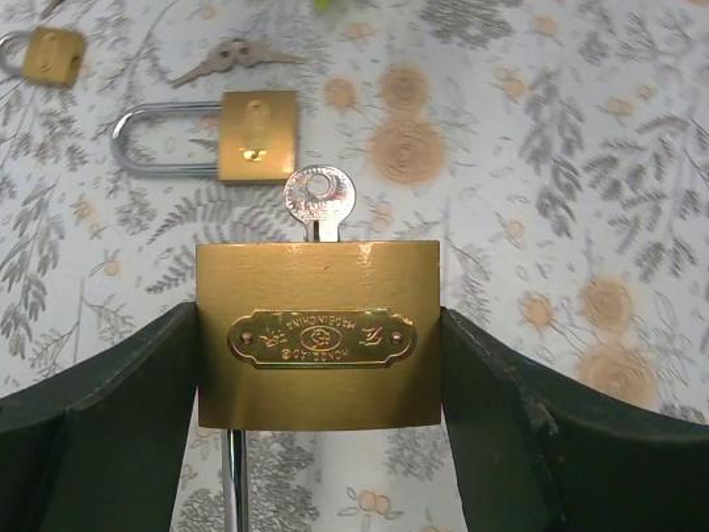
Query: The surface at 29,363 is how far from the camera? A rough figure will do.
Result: 29cm.
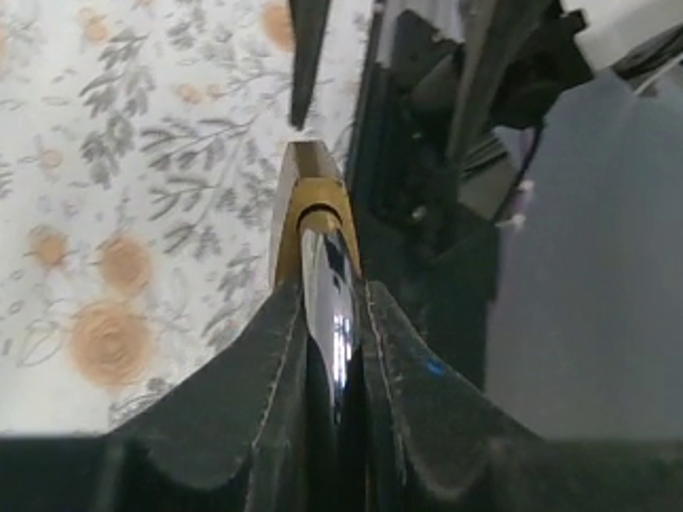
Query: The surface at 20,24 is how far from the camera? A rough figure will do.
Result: 43cm.
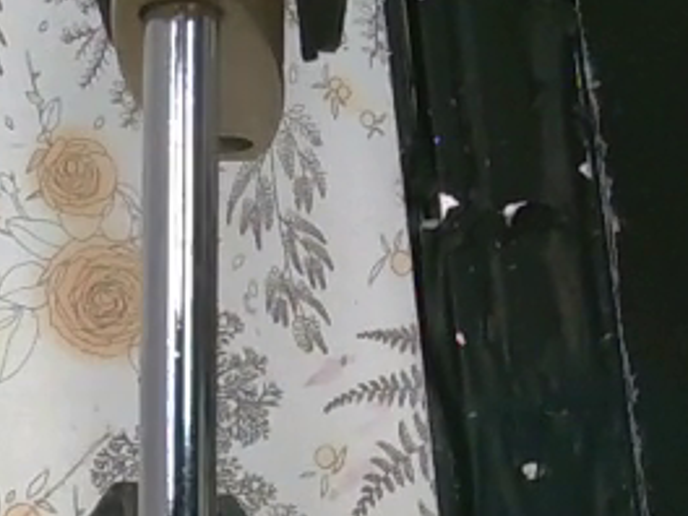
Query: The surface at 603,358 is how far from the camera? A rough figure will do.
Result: 38cm.
